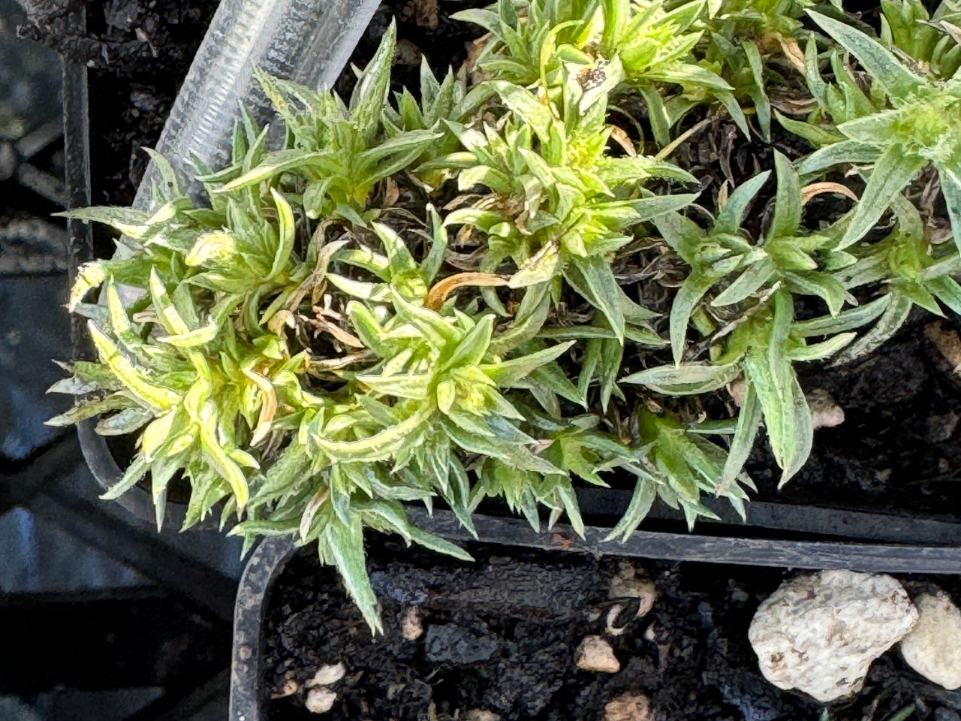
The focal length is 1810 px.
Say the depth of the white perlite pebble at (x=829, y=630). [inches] approx. 5.1 in
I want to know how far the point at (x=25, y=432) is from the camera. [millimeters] approx. 159 mm
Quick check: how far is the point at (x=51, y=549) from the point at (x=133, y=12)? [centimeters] approx. 5.4 cm
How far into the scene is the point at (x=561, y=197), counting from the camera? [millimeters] approx. 106 mm
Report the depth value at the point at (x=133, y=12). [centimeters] approx. 13.3 cm
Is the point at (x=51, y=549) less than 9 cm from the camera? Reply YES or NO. NO
